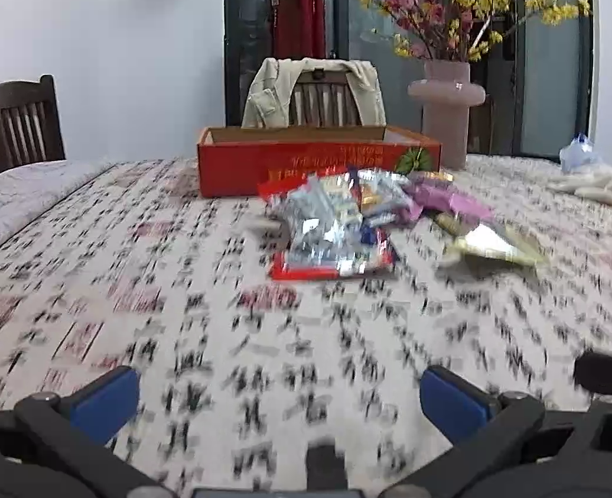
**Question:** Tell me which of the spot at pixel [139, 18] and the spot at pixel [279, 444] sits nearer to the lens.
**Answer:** the spot at pixel [279, 444]

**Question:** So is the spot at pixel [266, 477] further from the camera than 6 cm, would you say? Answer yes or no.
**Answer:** yes

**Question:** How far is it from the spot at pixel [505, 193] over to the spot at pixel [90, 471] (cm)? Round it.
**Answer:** 63 cm

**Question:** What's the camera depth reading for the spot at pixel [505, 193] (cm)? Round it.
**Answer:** 59 cm

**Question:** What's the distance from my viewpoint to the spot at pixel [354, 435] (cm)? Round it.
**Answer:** 18 cm

